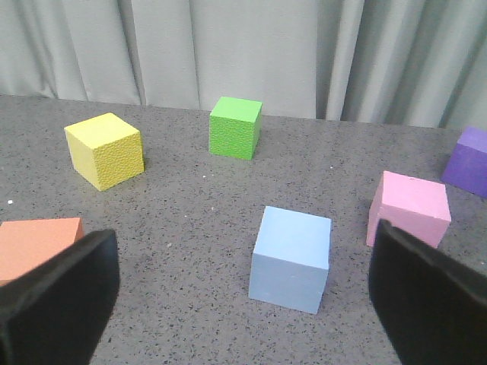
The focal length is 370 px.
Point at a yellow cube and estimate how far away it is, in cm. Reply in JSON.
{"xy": [105, 144], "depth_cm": 41.6}
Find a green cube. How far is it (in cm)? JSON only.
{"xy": [233, 117], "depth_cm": 48.4}
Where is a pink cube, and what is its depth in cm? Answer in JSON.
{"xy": [413, 203], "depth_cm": 36.6}
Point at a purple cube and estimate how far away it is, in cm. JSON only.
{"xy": [466, 171], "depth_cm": 47.6}
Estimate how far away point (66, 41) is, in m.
0.578
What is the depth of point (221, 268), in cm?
36.0
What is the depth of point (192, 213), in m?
0.420
